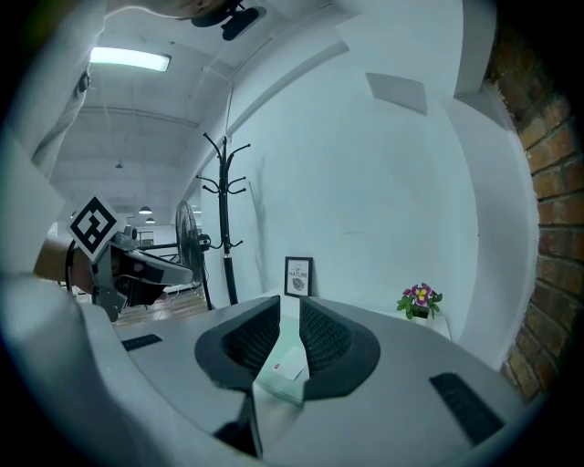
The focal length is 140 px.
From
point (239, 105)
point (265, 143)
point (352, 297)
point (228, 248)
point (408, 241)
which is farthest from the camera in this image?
point (239, 105)

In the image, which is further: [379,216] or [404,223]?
[379,216]

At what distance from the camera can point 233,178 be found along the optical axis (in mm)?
1168

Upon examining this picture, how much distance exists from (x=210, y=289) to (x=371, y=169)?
224.0 cm

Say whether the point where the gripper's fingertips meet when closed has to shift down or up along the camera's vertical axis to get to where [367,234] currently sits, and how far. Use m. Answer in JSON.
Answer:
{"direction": "up", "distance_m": 0.032}

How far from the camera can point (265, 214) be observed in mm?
867

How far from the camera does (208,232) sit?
65.11 inches

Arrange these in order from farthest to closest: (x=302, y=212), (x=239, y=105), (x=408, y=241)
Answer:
1. (x=239, y=105)
2. (x=302, y=212)
3. (x=408, y=241)

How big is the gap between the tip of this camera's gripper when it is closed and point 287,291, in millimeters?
629

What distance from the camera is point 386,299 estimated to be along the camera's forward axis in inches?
16.65

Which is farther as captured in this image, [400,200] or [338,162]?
[338,162]

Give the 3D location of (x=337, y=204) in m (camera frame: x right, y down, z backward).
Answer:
(0.200, -0.104, -0.562)

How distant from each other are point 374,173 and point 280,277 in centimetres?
70.7

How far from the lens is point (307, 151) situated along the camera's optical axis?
645 millimetres

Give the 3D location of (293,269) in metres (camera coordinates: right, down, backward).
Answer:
(0.017, 0.205, -0.685)

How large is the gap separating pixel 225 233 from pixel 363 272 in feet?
2.432

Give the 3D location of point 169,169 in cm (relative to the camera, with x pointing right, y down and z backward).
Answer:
(-407.9, -203.7, -355.8)

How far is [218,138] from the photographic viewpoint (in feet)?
4.484

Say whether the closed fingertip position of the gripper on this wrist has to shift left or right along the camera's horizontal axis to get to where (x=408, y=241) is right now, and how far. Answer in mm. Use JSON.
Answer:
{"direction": "right", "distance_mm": 410}

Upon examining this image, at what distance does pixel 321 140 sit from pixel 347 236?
18.59 inches

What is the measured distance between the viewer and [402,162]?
381mm

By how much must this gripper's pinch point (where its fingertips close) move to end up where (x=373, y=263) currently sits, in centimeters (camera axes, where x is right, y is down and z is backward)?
(32.1, 7.4, -35.8)

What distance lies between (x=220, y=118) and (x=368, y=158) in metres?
1.973

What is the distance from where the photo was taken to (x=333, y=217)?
22.59 inches

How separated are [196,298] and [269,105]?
9.912 ft

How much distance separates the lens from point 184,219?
1078 mm

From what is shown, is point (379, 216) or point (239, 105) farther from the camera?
point (239, 105)
